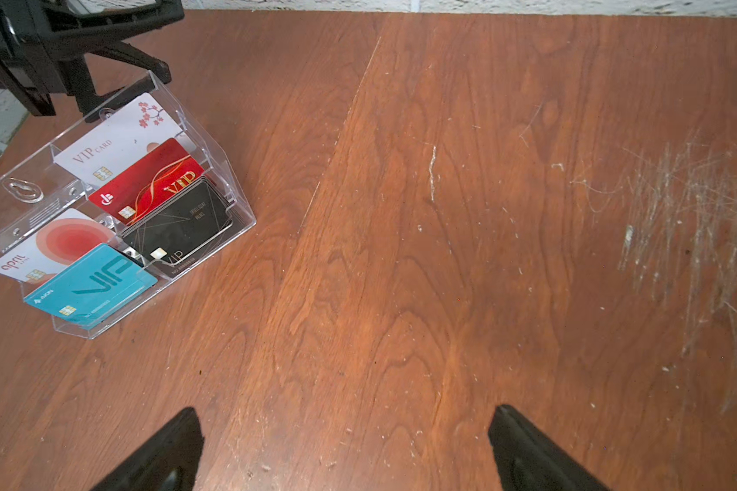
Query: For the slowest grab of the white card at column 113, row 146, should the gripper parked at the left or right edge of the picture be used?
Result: right
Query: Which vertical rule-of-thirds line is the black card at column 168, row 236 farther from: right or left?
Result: right
